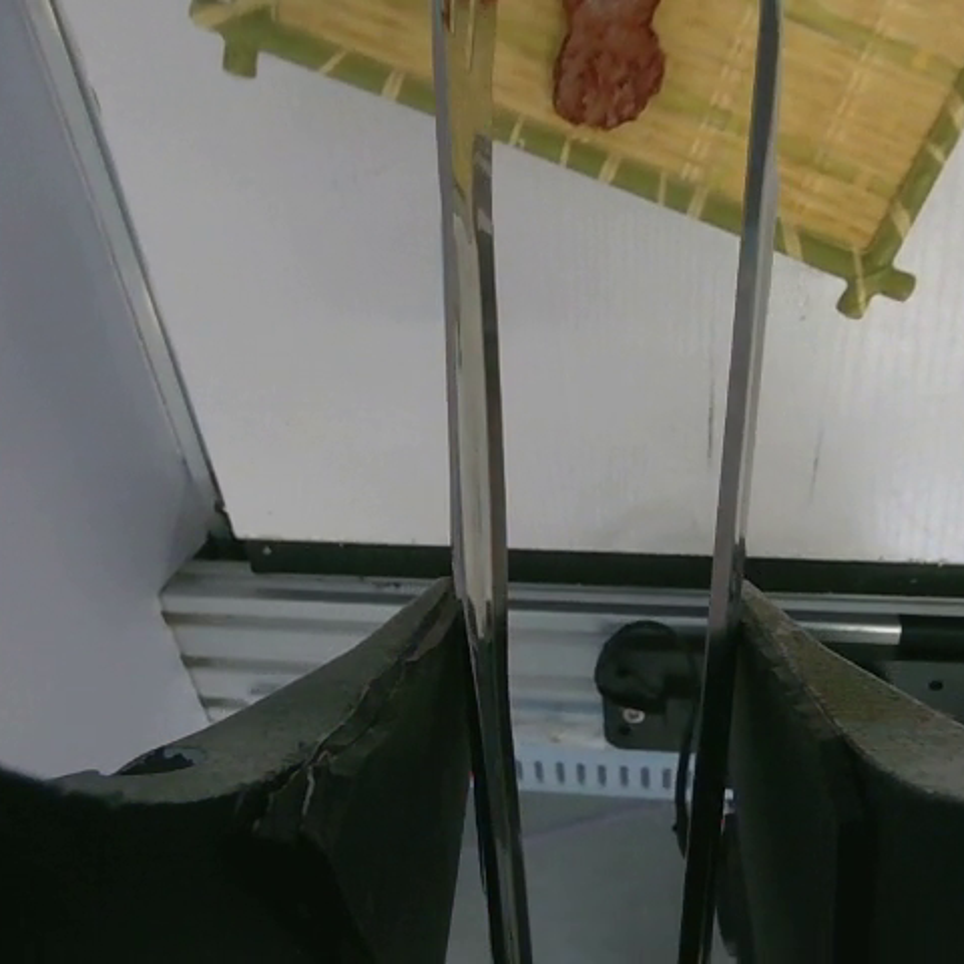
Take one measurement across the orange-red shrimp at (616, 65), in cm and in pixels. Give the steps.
Actual size ≈ 3.0 cm
Opposite edges: (557, 65), (663, 65)
Size in pixels = 663 - 557 = 106 px
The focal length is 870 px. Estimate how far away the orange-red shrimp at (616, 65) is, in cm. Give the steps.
Distance from the camera = focal length · actual size / size in pixels = 870 · 3.0 / 106 = 24.6 cm
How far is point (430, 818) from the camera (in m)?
0.106
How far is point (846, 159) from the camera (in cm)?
25.9
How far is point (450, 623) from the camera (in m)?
0.118
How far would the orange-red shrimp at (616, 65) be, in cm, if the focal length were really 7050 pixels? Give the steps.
Distance from the camera = focal length · actual size / size in pixels = 7050 · 3.0 / 106 = 199.5 cm
